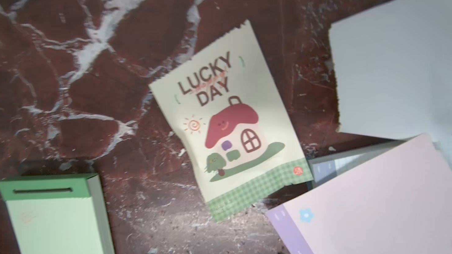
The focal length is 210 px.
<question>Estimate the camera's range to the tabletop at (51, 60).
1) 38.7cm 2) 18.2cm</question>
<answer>2) 18.2cm</answer>
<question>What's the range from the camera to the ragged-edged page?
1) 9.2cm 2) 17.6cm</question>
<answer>2) 17.6cm</answer>
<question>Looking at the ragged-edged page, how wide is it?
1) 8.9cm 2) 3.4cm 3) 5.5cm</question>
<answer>1) 8.9cm</answer>
